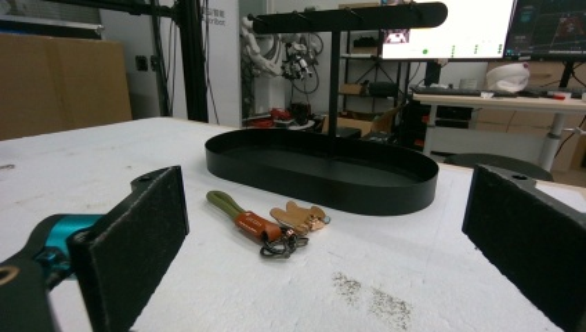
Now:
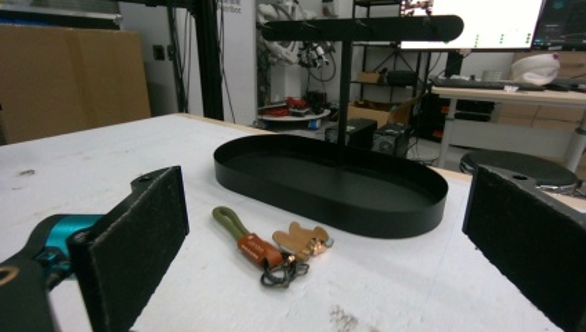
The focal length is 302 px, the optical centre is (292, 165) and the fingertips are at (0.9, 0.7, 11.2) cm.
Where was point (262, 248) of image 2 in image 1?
[260, 223]
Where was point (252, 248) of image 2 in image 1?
[250, 223]
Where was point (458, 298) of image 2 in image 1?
[456, 262]
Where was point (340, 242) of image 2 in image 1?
[337, 220]
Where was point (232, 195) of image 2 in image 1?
[226, 183]
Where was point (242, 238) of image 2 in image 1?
[239, 215]
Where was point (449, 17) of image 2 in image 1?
[435, 4]
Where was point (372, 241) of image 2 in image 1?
[368, 218]
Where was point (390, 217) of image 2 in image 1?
[385, 195]
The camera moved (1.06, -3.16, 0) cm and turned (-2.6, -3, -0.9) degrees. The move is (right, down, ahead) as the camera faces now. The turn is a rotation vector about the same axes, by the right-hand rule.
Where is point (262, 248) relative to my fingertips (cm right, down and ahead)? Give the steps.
Same point in image 1: (260, 223)
Lens distortion: small
Corrected for the turn = (260, 223) rotated by (2.6, 3, 0.9) degrees = (275, 208)
Shift in y = 208 - 248 = -40 px
Pixels from centre = 208 - 165 = 43 px
Depth = (focal length · move down - pixels from centre · move ahead) / shift = (302 · (-3.16) - 43 · 0) / (-40) = (-954.32 - 0) / (-40) = -954.32 / (-40) = 23.9 cm
Right of the camera = (x - centre x) · depth / focal length = (262 - 292) · 23.9 / 302 = -2.4 cm
Down from the camera = (y - centre y) · depth / focal length = (248 - 165) · 23.9 / 302 = 6.6 cm
Offset = (right, down, depth) - fingertips = (-2.4, 6.6, 23.9) - (0.9, 0.7, 11.2) = (-3.3, 5.9, 12.7) cm
Between the fingers? no
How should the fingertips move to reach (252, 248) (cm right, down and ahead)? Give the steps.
Same point in image 1: (250, 223)
Lens distortion: small
Corrected for the turn = (250, 223) rotated by (2.6, 3, 0.9) degrees = (265, 208)
Shift in y = 208 - 248 = -40 px
Pixels from centre = 208 - 165 = 43 px
Depth = (focal length · move down - pixels from centre · move ahead) / shift = (302 · (-3.16) - 43 · 0) / (-40) = (-954.32 - 0) / (-40) = -954.32 / (-40) = 23.9 cm
Right of the camera = (x - centre x) · depth / focal length = (252 - 292) · 23.9 / 302 = -3.2 cm
Down from the camera = (y - centre y) · depth / focal length = (248 - 165) · 23.9 / 302 = 6.6 cm
Offset = (right, down, depth) - fingertips = (-3.2, 6.6, 23.9) - (0.9, 0.7, 11.2) = (-4.1, 5.9, 12.7) cm
Between the fingers? no
